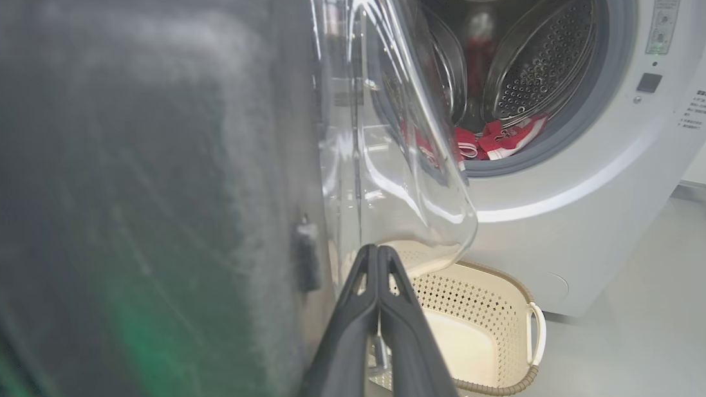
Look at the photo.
lens-to-pixel column 694, row 29 distance: 12.3 inches.
lens-to-pixel column 575, row 219 distance: 18.2 inches.
camera-to-pixel column 549, row 242 distance: 19.6 inches.
shallower of pixel column 671, row 329 and pixel column 586, row 216: Pixel column 586, row 216.
depth reading for pixel column 653, row 177: 15.7 inches.
pixel column 697, row 318 depth: 23.7 inches.
